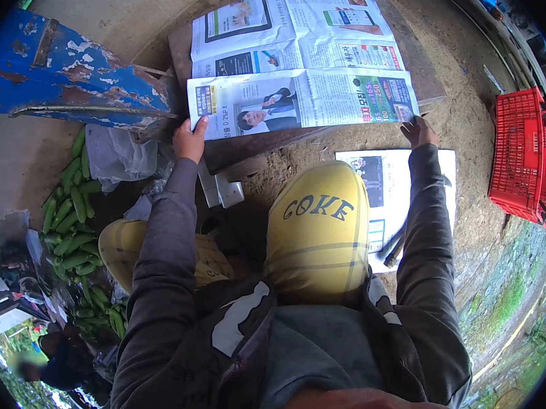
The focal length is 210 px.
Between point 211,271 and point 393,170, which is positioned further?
point 393,170

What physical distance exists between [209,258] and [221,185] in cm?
24.2

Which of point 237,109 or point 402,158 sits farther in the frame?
point 402,158

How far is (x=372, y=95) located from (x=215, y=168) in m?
0.405

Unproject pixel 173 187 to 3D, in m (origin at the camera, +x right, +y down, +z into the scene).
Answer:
(-0.175, -0.030, 0.340)

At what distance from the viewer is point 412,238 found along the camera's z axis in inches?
12.99

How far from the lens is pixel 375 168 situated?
62.3cm

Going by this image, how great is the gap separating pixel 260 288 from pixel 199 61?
53.6 cm

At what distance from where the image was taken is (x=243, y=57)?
413 millimetres

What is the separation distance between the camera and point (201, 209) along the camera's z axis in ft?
2.234

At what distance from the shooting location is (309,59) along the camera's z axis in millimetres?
399

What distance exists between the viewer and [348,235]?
9.45 inches

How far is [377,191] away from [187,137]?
0.585 metres

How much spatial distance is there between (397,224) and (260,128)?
56.7cm

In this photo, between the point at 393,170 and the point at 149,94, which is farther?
the point at 393,170

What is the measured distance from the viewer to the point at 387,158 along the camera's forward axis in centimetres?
60.8

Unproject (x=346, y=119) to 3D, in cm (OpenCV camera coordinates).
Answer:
(15.7, -18.2, 40.2)

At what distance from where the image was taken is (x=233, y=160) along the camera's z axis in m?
0.452

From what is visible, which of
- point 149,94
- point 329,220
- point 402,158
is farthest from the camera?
point 402,158

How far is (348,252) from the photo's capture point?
0.247 meters

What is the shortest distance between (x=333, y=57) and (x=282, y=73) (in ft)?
0.443

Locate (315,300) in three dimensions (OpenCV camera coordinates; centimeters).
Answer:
(6.3, 14.2, 28.3)

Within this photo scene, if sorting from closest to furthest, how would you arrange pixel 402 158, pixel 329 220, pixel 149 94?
1. pixel 329 220
2. pixel 149 94
3. pixel 402 158
